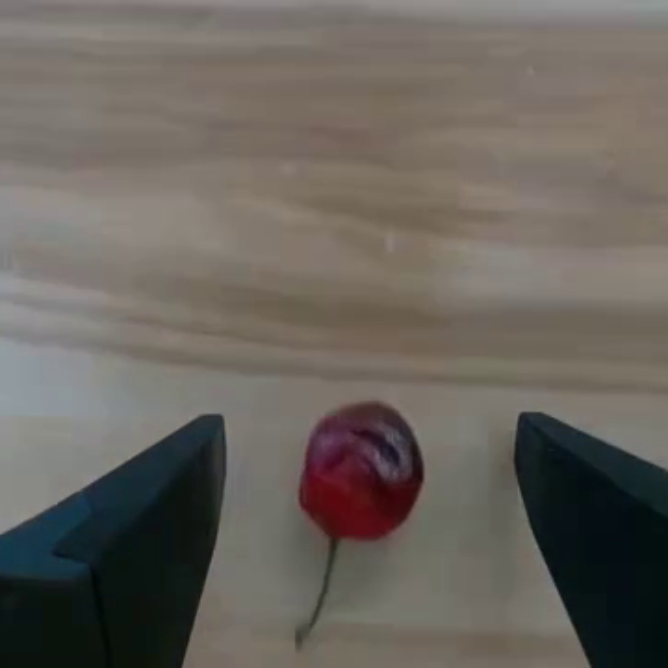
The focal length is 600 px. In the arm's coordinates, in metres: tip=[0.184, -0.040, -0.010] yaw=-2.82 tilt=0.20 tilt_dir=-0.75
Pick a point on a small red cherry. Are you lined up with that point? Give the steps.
Small red cherry: at (360, 472)
Going straight down, the gripper lands at: (376, 441)
Offset right in the picture ≈ -0.003 m
Offset up in the picture ≈ -0.002 m
Picture right, in the arm's axes = (cos(yaw), sin(yaw)) = (cos(-2.82), sin(-2.82)) = (-0.949, -0.316)
Picture up, in the arm's axes = (-sin(yaw), cos(yaw)) = (0.316, -0.949)
Move = offset right × picture right + offset up × picture up = -0.003 × (-0.949, -0.316) + (-0.002) × (0.316, -0.949) = (0.002, 0.003) m
New position = tip + move = (0.184, -0.040) + (0.002, 0.003) = (0.186, -0.037) m
Length of the move = √(0.002² + 0.003²) = 0.004 m
Lined up (within 0.02 m)? 0.004 < 0.02, so yes
